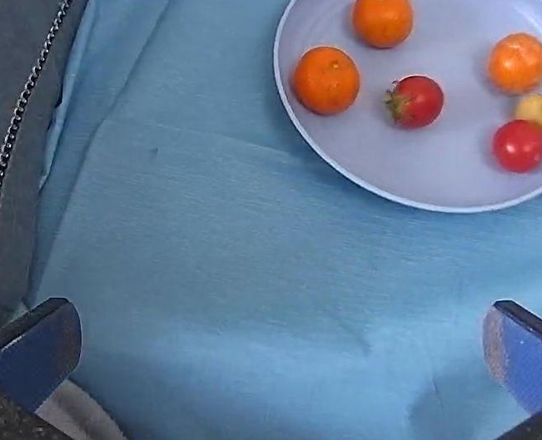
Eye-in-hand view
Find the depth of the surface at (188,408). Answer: 293mm
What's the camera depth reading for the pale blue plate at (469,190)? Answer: 328mm
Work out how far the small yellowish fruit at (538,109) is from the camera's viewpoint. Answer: 329mm
